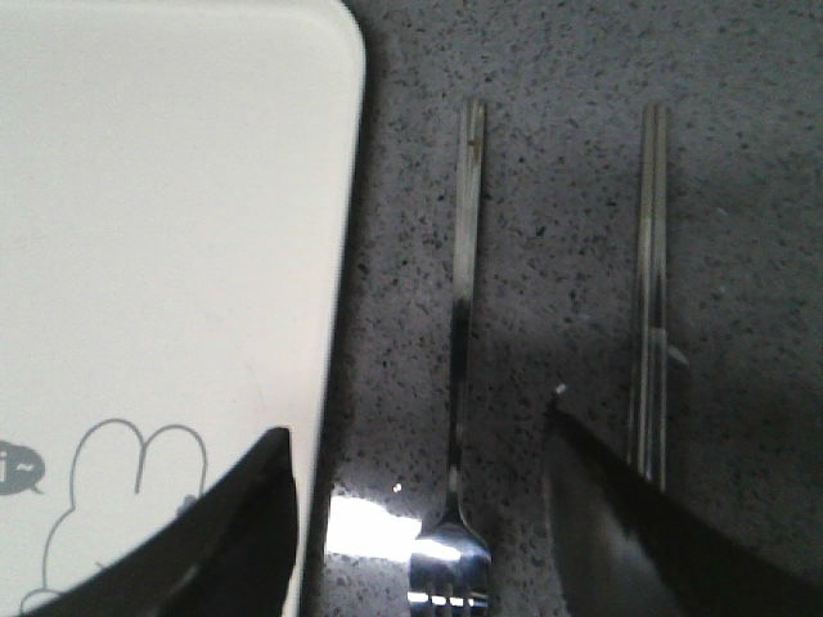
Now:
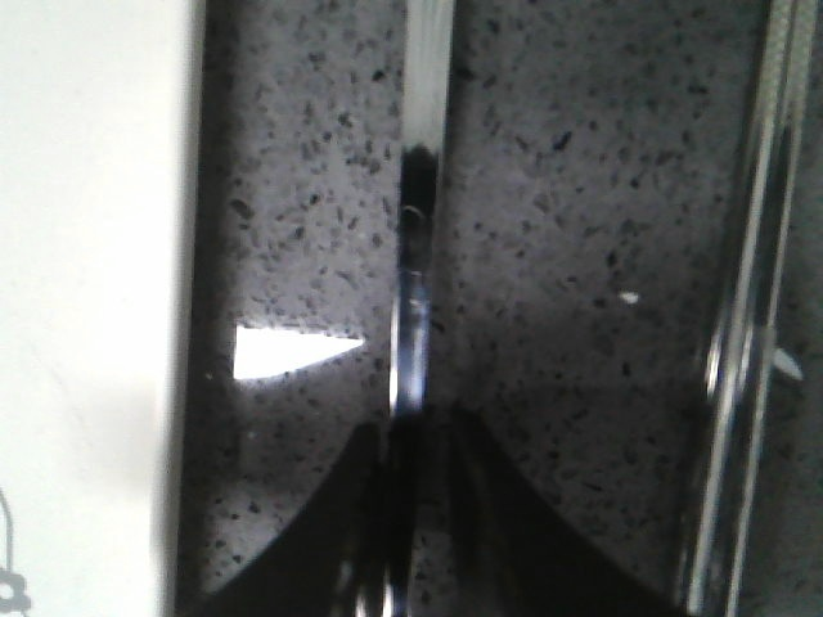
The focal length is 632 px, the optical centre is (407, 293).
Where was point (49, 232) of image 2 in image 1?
[253, 282]
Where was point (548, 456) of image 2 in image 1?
[542, 413]
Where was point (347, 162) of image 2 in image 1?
[423, 242]
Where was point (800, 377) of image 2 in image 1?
[687, 363]
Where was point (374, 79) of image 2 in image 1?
[439, 199]
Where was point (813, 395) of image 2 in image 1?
[696, 374]
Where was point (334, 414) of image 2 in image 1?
[412, 388]
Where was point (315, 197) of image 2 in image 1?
[405, 261]
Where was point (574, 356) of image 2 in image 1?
[554, 351]
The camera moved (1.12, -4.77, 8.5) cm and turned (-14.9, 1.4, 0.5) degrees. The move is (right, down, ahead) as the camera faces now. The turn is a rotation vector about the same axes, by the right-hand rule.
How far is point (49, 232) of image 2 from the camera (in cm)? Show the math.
Match in image 1: (253, 282)
Lens distortion: small
Without the rotation = (253, 282) rotated by (14.9, -1.4, -0.5) degrees = (229, 114)
Shift in x = 229 − 49 = 180 px
Pixels from centre = 229 − 407 = -178 px
Depth = (focal length × move right − pixels from centre × move ahead) / shift = (632 × 1.12 − (-178) × 8.5) / 180 = (707.84 − (-1513)) / 180 = 2220.84 / 180 = 12.3 cm
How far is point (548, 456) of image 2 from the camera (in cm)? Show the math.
Match in image 1: (542, 413)
Lens distortion: small
Without the rotation = (542, 413) rotated by (14.9, -1.4, -0.5) degrees = (524, 246)
Shift in y = 246 − 456 = -210 px
Pixels from centre = 246 − 293 = -47 px
Depth = (focal length × move down − pixels from centre × move ahead) / shift = (632 × (-4.77) − (-47) × 8.5) / (-210) = (-3014.64 − (-399.5)) / (-210) = -2615.14 / (-210) = 12.5 cm
